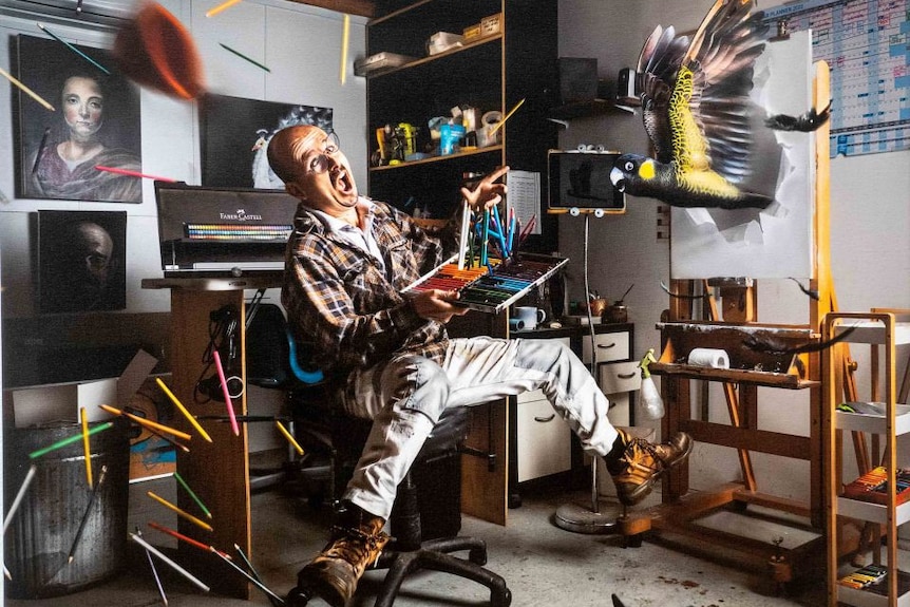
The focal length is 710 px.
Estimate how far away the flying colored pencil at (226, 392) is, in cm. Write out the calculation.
Edges: (214, 349), (237, 436)
Real size across the view ≈ 22.8 cm
Size in pixels = sqrt((237 - 214)^2 + (436 - 349)^2) = 90 px
Depth = focal length * real size / size in pixels = 710 * 22.8 / 90 = 179.9 cm
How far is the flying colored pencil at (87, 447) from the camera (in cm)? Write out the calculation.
Edges: (82, 406), (90, 488)
Real size across the view ≈ 20.9 cm
Size in pixels = sqrt((90 - 82)^2 + (488 - 406)^2) = 82 px
Depth = focal length * real size / size in pixels = 710 * 20.9 / 82 = 181.0 cm
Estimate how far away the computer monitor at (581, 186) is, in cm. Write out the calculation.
Edges: (547, 195), (625, 195)
Real size across the view ≈ 27.6 cm
Size in pixels = 625 - 547 = 78 px
Depth = focal length * real size / size in pixels = 710 * 27.6 / 78 = 251.2 cm
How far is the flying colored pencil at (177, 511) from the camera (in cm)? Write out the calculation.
Edges: (146, 492), (212, 531)
Real size across the view ≈ 21.5 cm
Size in pixels = sqrt((212 - 146)^2 + (531 - 492)^2) = 77 px
Depth = focal length * real size / size in pixels = 710 * 21.5 / 77 = 198.2 cm
